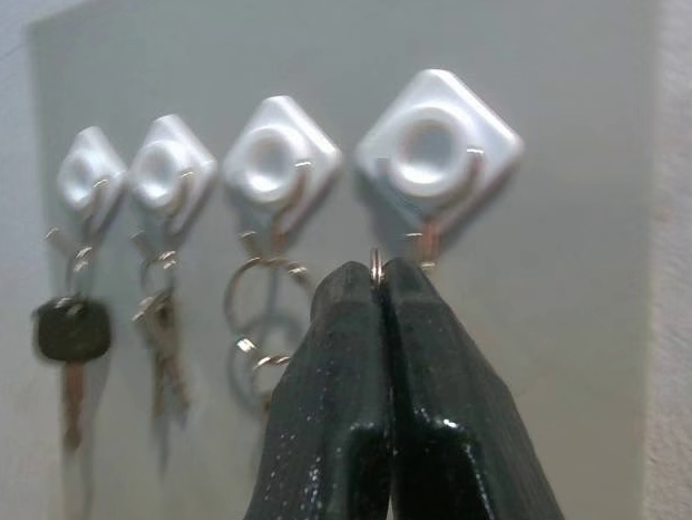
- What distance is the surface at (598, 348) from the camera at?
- Roughly 135 millimeters from the viewpoint.
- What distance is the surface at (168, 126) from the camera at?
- Roughly 198 millimeters from the viewpoint.
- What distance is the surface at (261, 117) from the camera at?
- Roughly 175 millimeters from the viewpoint.
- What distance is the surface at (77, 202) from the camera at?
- Roughly 227 millimeters from the viewpoint.
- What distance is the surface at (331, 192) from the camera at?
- Roughly 167 millimeters from the viewpoint.
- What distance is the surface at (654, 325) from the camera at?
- Roughly 129 millimeters from the viewpoint.
